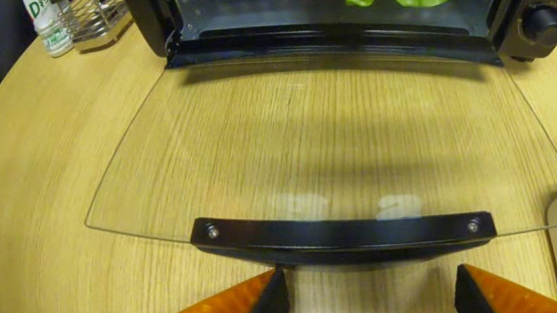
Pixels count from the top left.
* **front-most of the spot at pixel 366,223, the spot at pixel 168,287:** spot at pixel 366,223
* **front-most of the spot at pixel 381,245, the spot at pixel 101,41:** spot at pixel 381,245
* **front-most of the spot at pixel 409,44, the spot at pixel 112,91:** spot at pixel 409,44
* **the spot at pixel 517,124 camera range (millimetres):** 192
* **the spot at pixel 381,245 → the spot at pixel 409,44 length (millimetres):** 175
